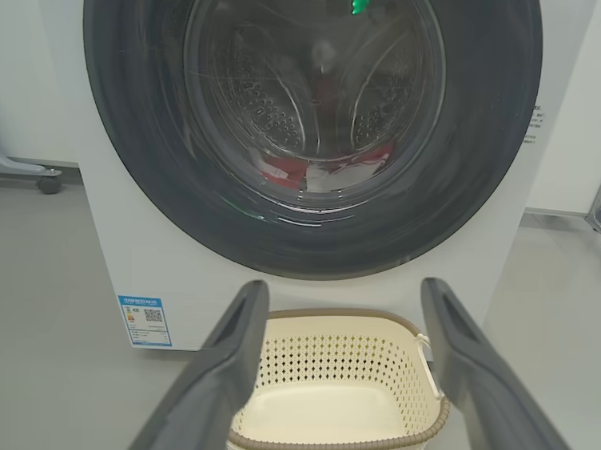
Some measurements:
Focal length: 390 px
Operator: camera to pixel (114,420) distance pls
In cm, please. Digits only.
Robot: 49.2
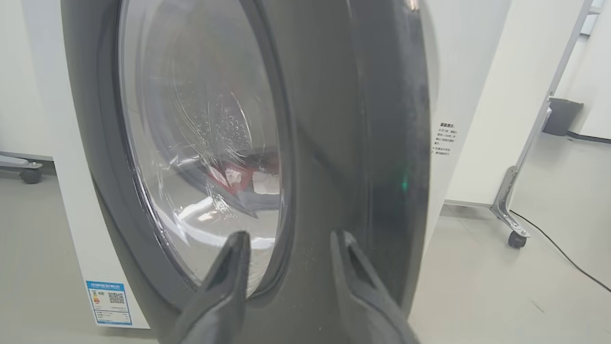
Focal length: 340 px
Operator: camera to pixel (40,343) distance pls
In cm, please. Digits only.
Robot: 45.8
